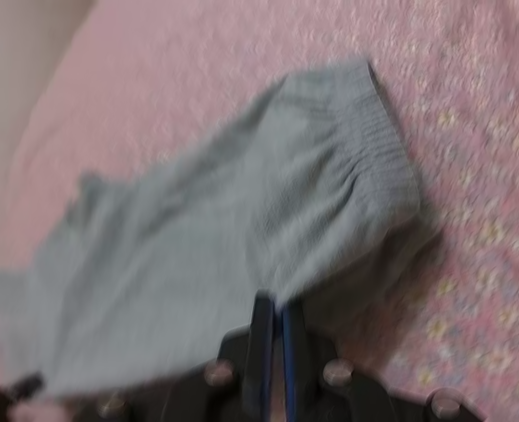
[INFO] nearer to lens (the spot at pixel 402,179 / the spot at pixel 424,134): the spot at pixel 402,179
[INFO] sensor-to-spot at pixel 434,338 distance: 11.4cm
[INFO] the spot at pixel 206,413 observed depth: 6.5cm
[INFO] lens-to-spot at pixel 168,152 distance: 26.9cm
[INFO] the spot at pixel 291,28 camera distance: 25.1cm
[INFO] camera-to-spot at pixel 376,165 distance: 12.9cm
